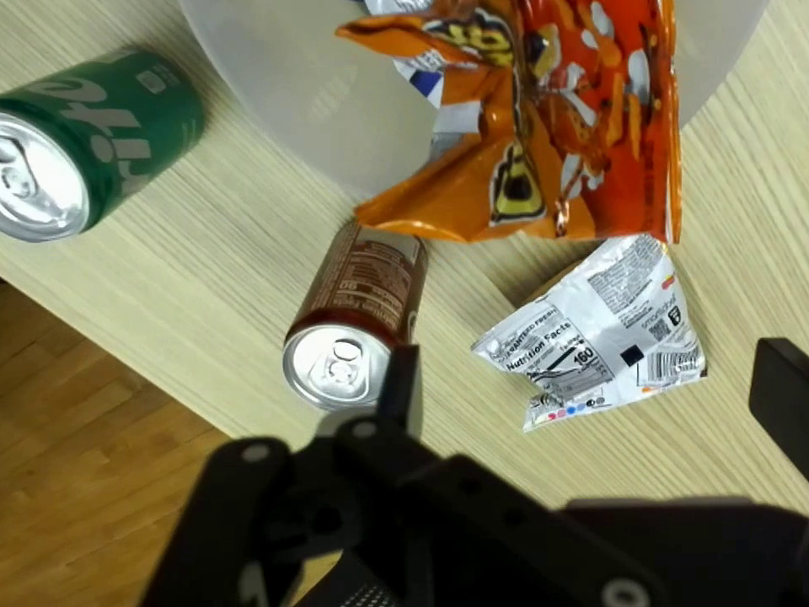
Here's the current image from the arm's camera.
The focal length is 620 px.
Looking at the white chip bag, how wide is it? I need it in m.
0.114
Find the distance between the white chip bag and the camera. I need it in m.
0.356
